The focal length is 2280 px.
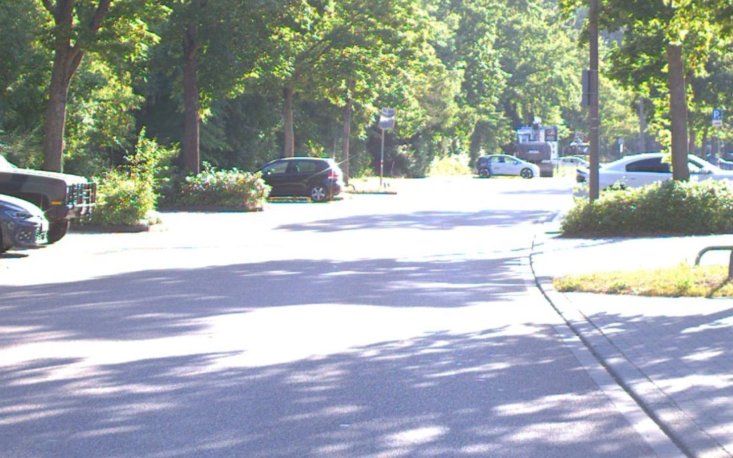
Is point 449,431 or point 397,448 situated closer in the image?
point 397,448

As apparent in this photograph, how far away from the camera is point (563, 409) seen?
13.0 meters

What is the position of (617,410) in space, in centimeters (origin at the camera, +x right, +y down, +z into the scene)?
(143, 103, 1308)

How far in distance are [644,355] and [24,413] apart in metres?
5.32

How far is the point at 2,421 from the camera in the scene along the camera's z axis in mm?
12272

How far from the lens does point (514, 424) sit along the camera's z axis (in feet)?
40.3

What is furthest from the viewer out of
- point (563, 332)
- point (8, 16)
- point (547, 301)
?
point (8, 16)

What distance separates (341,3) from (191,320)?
156ft

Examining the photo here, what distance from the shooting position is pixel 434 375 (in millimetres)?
14950

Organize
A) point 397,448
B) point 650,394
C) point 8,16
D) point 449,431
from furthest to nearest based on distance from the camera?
1. point 8,16
2. point 650,394
3. point 449,431
4. point 397,448

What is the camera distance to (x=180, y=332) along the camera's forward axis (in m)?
17.7

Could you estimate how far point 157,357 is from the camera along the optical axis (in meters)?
15.8

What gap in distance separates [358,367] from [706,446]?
435cm

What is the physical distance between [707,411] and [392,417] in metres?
1.82

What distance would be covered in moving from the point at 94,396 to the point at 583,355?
4.37 meters

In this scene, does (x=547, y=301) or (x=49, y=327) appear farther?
(x=547, y=301)

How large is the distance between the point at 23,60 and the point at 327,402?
4808 cm

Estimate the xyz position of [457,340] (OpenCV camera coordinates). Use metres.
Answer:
(0.70, 0.85, 17.52)

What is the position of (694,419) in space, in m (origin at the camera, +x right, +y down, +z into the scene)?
(1.80, 1.03, 12.49)

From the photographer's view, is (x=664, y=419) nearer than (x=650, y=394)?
Yes

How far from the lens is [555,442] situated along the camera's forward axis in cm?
1157

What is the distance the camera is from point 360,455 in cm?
1106

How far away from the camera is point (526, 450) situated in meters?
11.2
